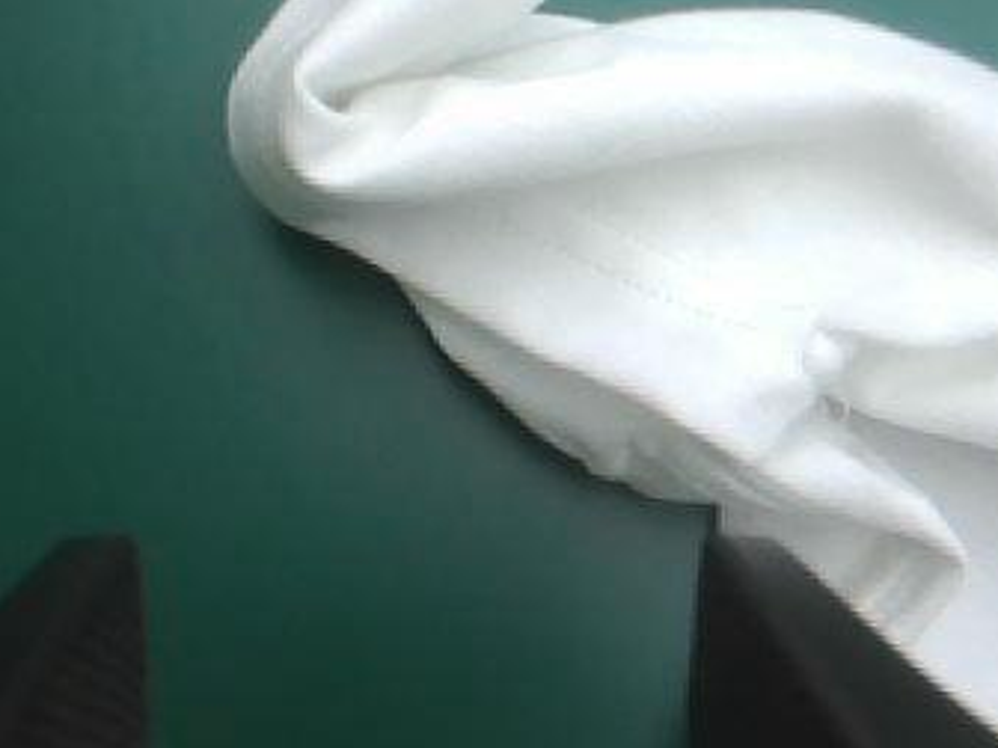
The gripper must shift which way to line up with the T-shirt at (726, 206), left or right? I'm going with right.
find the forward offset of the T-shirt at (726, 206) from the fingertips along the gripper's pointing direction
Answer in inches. Around 3.8 in forward.
